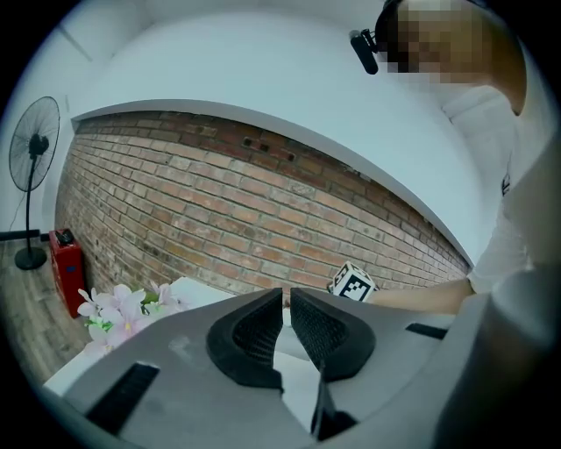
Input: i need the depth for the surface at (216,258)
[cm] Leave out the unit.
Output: 48.5
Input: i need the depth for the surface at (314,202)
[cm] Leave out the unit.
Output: 52.9
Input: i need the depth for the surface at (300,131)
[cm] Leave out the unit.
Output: 40.2
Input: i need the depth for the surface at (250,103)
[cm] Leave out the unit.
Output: 35.0
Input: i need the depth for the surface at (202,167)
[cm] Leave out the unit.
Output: 46.8
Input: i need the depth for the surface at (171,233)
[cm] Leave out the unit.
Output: 45.8
